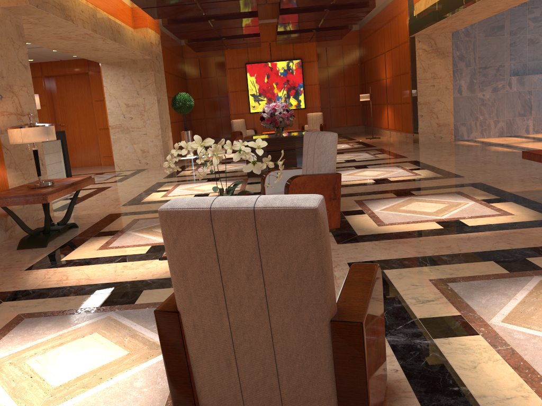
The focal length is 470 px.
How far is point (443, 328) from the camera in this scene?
2.50 metres

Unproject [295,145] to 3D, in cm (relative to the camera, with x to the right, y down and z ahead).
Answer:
(43, -68, 826)

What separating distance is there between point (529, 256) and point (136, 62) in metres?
10.5

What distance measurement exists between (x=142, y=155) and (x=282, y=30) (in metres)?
5.28

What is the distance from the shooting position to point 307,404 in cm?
157

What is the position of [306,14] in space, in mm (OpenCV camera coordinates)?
(810, -3862, 10627)

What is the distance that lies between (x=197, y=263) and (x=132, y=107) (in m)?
11.2

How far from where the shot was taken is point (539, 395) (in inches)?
74.5

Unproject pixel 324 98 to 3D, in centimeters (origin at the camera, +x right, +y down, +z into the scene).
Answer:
(215, -343, 1877)

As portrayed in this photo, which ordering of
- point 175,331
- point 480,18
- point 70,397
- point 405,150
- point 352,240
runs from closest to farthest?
point 175,331 < point 70,397 < point 352,240 < point 480,18 < point 405,150

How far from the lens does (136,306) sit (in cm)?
314

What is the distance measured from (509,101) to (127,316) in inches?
472

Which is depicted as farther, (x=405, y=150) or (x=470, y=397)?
(x=405, y=150)

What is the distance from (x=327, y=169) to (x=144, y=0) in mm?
5527

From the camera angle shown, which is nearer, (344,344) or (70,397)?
(344,344)

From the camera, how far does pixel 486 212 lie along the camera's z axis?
479 centimetres

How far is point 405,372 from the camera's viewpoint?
213 cm

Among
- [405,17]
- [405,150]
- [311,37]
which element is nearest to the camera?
[405,150]

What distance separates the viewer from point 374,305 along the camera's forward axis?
1.67 m

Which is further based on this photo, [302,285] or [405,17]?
[405,17]

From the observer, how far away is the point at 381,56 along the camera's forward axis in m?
15.1

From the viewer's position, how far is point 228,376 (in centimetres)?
164

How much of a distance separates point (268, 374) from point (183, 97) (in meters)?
13.1
